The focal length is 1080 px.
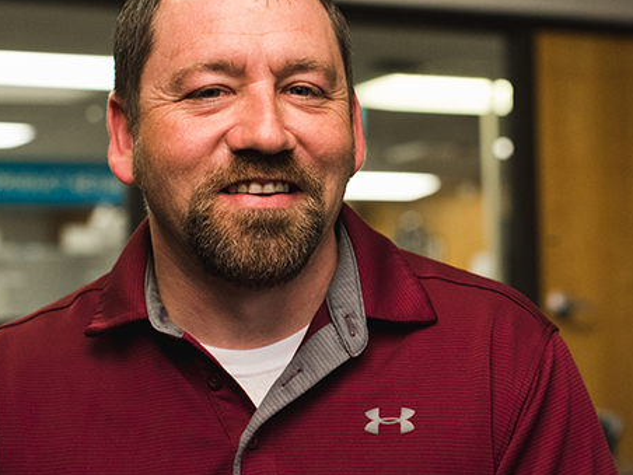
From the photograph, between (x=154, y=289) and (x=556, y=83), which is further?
(x=556, y=83)

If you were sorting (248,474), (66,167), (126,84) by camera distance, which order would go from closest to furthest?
(248,474) → (126,84) → (66,167)

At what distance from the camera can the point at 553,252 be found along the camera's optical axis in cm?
430

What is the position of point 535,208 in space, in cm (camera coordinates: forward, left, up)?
(428, -88, 12)

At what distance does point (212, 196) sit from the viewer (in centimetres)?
116

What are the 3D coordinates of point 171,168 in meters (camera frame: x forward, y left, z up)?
(1.18, 0.16, 0.07)

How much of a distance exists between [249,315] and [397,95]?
3181 millimetres

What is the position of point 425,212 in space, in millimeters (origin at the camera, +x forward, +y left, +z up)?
(4279, -433, 100)

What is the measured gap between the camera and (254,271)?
1158 mm

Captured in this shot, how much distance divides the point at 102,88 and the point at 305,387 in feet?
9.70

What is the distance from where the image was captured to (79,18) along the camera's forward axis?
3865mm

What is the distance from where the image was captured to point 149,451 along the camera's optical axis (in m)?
1.10

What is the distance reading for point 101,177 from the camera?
392cm

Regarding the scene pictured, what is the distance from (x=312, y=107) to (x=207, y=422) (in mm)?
355

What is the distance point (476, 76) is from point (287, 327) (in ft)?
10.9

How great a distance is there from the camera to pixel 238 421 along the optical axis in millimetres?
1109

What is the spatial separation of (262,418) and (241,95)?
1.12 feet

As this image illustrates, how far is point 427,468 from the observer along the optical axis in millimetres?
1089

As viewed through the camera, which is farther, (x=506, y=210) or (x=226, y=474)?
(x=506, y=210)

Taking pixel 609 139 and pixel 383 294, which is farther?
pixel 609 139

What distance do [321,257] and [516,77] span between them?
10.6 ft

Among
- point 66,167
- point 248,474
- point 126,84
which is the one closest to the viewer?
point 248,474

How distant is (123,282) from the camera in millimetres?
1226
